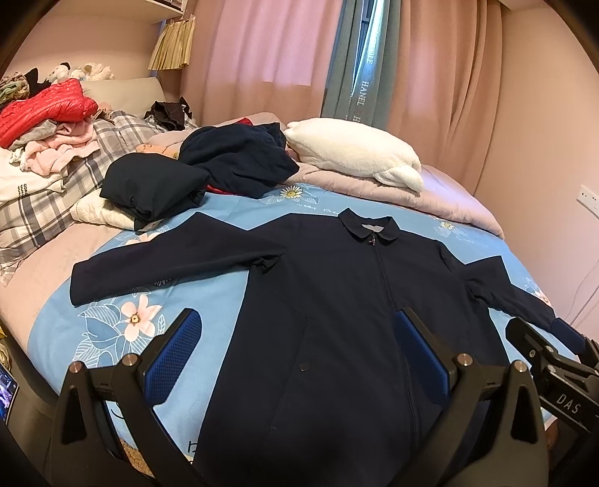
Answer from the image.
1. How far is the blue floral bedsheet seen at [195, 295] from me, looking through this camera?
13.2 in.
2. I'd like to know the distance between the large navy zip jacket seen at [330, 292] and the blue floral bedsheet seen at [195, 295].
8.8 in.
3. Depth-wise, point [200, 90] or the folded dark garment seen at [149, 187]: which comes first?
The folded dark garment seen at [149, 187].
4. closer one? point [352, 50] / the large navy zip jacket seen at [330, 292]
The large navy zip jacket seen at [330, 292].
